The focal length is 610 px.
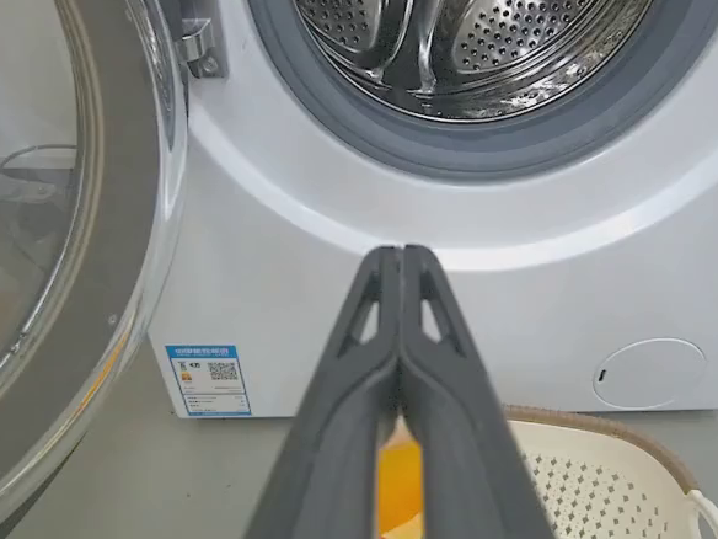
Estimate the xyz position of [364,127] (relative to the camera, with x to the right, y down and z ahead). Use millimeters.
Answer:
(3, -111, 464)

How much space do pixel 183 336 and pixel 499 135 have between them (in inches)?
13.63

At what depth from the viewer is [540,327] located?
0.559 meters

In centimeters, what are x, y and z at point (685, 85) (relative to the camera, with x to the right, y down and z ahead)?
(24.4, -13.8, 42.3)

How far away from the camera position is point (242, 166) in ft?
1.577

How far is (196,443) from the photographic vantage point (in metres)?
0.680

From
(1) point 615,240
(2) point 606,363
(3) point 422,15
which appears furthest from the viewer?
(3) point 422,15

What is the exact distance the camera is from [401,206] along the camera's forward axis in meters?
0.503

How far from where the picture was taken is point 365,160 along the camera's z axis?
1.579ft

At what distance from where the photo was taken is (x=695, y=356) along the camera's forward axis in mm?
574

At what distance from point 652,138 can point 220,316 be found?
40.4cm

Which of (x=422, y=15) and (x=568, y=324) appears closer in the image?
(x=568, y=324)

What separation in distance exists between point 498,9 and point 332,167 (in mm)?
385

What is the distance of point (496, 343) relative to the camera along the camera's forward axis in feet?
1.881

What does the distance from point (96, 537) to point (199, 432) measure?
0.445ft

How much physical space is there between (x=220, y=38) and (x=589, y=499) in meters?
0.478

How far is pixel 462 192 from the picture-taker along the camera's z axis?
19.36 inches

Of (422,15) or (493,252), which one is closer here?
(493,252)

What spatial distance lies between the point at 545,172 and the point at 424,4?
38.4 centimetres

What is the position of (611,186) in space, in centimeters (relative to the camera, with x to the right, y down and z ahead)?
(20.7, -6.8, 47.8)

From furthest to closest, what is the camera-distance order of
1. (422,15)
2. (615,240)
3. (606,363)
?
(422,15) > (606,363) > (615,240)

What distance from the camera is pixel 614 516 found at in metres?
0.507
